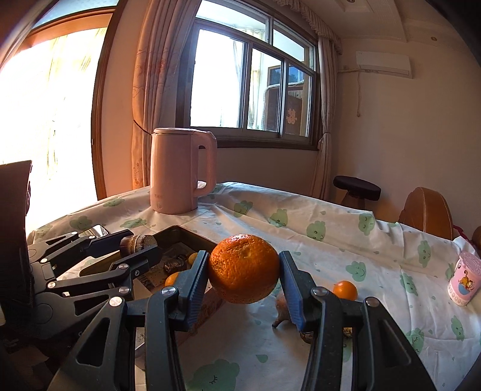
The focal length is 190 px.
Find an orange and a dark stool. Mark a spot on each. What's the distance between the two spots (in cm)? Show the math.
Orange: at (243, 262), depth ≈ 9.8 cm
Dark stool: at (359, 190), depth ≈ 166.9 cm
Difference in the image plane ≈ 126.2 cm
Depth difference = 166.9 − 9.8 = 157.1 cm
Total distance = √(difference in the image plane² + depth difference²) = √(126.2² + 157.1²) = 201.5 cm
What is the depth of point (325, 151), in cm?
207.7
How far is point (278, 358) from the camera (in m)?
0.146
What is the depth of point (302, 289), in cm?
7.6
